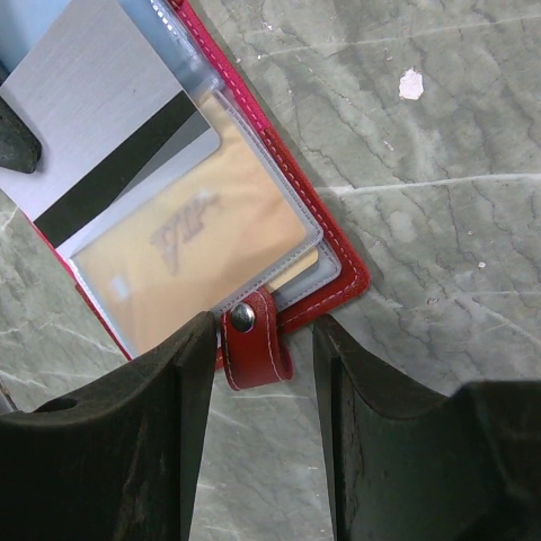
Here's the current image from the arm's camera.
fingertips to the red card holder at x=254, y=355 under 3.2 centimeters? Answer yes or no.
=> yes
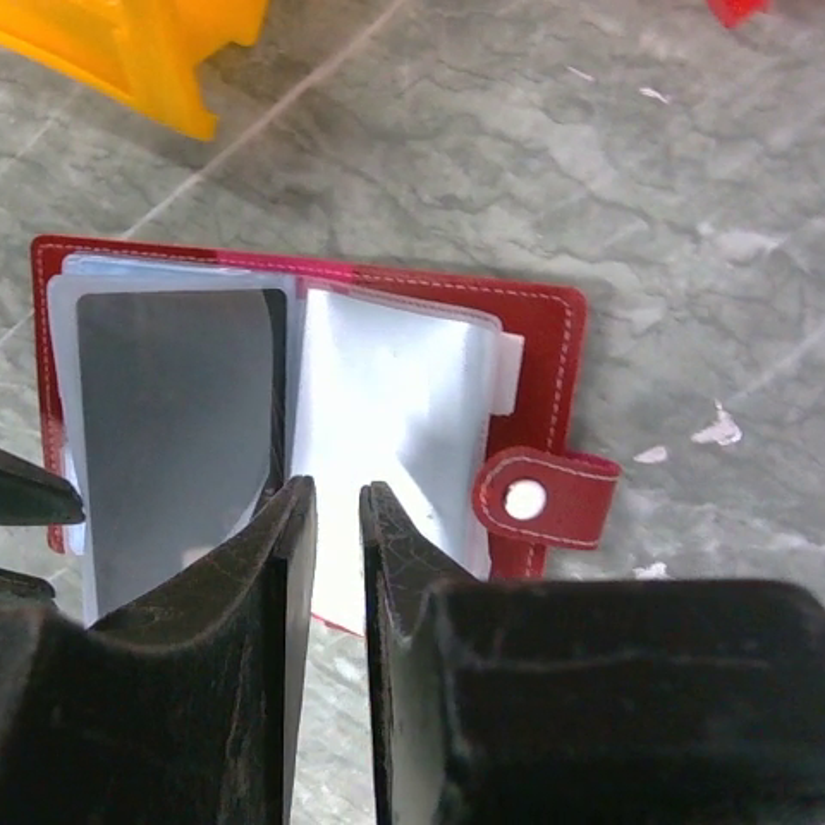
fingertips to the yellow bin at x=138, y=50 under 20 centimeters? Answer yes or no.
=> yes
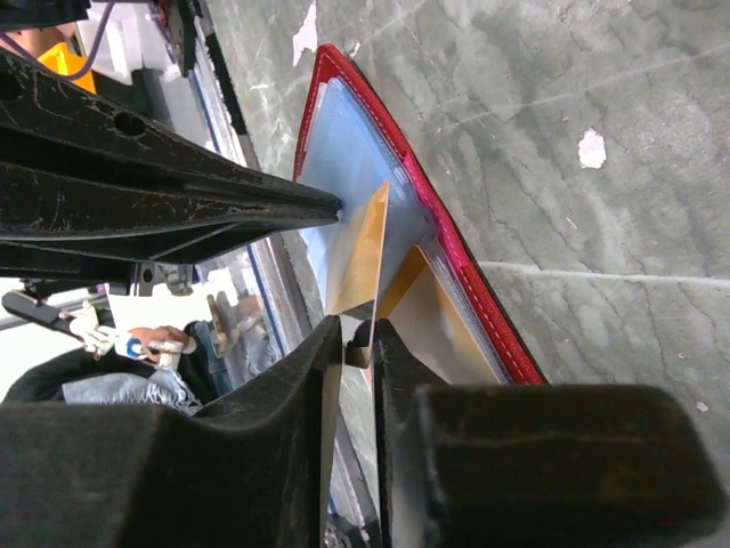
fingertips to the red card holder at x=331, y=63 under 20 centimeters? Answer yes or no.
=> yes
